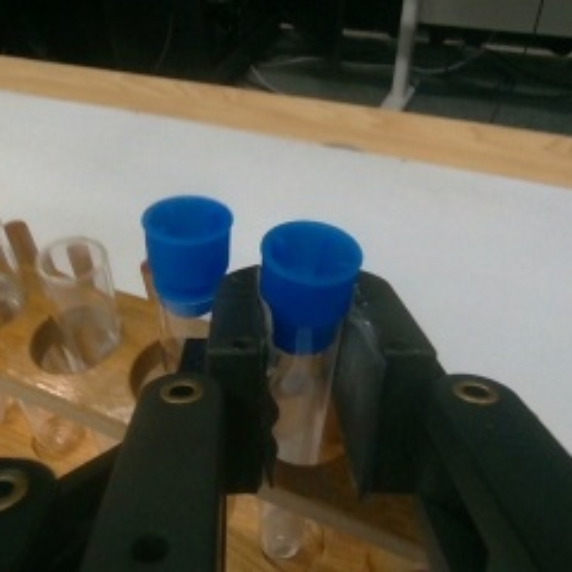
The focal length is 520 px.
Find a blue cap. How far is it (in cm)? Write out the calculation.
Location: (301, 315)
Opposite edges: (311, 222), (311, 351)
Apparent size = 351 − 222 = 129 px
Actual size ≈ 2.0 cm
Distance from the camera = focal length × actual size / apparent size = 520 × 2.0 / 129 = 8.1 cm
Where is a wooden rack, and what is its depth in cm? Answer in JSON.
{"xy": [98, 408], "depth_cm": 11.3}
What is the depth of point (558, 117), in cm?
152.1
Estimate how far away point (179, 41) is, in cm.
151.5
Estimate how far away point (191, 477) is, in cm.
5.3
